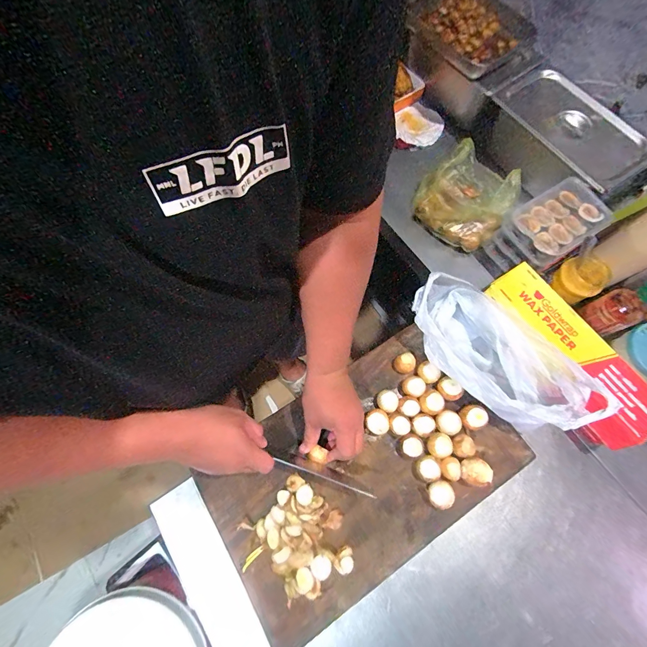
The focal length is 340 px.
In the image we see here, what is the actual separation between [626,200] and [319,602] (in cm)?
86.3

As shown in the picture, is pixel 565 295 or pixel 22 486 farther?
pixel 22 486

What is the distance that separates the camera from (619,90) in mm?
692

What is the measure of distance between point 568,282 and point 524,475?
1.153 feet

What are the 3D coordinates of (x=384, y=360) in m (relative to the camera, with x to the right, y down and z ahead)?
(0.115, 0.071, 0.646)

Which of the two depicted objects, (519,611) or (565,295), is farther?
(565,295)

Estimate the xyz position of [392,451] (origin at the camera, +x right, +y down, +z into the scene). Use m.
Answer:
(0.118, 0.217, 0.578)

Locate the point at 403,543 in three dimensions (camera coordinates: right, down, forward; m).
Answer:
(0.125, 0.343, 0.531)

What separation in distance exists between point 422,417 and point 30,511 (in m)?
1.561

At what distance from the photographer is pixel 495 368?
0.668 metres

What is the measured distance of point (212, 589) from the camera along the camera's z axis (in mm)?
538

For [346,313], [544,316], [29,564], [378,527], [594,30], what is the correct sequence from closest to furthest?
[346,313] → [378,527] → [544,316] → [594,30] → [29,564]

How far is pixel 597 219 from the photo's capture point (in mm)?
633

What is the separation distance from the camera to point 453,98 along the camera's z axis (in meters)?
0.867

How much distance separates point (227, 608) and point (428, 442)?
412 mm

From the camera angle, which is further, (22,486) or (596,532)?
(22,486)

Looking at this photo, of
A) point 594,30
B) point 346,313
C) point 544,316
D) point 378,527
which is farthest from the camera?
point 594,30

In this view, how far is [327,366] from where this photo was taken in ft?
1.670

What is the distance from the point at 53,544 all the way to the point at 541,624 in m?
1.557

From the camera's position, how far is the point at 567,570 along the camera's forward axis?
556 millimetres

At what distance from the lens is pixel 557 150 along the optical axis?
68.6 cm

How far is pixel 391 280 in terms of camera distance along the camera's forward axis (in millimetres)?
846

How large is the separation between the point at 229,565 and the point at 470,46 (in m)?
1.143
